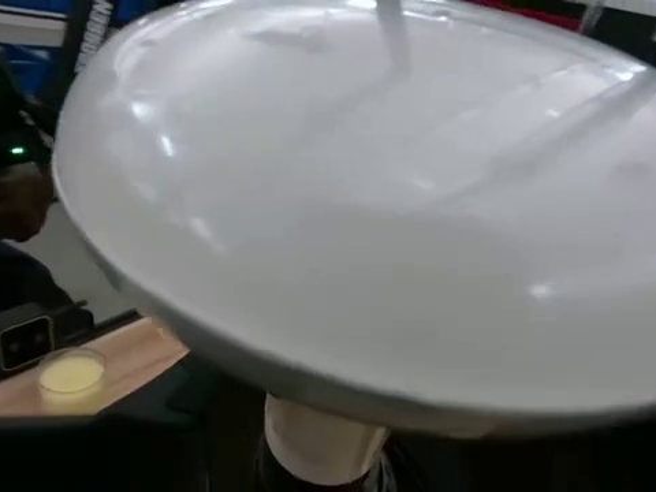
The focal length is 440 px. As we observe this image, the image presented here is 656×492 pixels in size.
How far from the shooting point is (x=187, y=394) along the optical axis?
0.205ft

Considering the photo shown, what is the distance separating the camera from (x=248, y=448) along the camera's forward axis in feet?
0.271

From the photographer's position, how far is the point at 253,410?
83 millimetres

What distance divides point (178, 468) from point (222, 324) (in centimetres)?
1.7

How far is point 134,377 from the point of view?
425 millimetres

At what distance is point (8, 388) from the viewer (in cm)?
37.0

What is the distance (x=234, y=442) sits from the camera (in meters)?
0.073

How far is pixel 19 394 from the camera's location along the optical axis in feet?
1.211

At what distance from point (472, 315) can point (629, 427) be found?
0.071ft

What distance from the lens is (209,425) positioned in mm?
61

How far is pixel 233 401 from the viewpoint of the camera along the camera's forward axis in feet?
0.231

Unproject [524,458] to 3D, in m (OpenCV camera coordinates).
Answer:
(0.030, 0.032, 0.068)

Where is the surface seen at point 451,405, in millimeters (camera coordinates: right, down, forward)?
(14, 18, 50)

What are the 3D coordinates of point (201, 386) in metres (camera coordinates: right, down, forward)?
(-0.019, 0.021, 0.066)
